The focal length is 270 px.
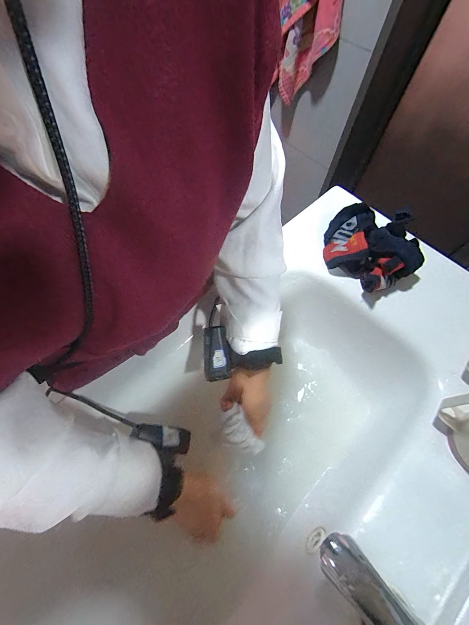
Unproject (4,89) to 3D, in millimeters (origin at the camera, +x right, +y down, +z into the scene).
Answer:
(-90, -87, 106)

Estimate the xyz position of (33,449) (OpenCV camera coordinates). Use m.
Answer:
(-0.150, 0.103, 0.202)

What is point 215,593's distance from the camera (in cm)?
33.1

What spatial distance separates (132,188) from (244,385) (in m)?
0.277

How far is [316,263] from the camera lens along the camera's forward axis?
460 mm

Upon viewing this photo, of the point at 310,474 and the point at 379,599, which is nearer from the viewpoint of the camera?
the point at 379,599

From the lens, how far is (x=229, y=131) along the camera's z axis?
0.193 m

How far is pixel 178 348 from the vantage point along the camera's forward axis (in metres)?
0.394

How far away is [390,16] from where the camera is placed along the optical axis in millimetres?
709

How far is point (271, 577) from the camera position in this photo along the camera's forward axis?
33.0cm

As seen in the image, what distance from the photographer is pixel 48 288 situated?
159 millimetres

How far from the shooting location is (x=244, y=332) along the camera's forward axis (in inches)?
13.13

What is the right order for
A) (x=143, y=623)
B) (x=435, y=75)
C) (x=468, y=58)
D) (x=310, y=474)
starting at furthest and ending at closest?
1. (x=435, y=75)
2. (x=468, y=58)
3. (x=310, y=474)
4. (x=143, y=623)

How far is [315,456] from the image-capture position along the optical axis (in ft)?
1.417

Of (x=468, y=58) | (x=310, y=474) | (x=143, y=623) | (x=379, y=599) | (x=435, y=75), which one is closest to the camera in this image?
(x=379, y=599)

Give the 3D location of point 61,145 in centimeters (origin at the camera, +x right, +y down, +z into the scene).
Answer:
(-8.0, -7.7, 12.6)

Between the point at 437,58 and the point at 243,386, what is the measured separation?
1239 mm

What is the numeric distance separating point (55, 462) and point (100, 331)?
0.106 metres

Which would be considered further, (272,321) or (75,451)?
(272,321)

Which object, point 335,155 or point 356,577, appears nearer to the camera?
point 356,577

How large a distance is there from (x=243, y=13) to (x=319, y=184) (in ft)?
3.670

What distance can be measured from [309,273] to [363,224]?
11.0cm

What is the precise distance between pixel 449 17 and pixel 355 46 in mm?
292
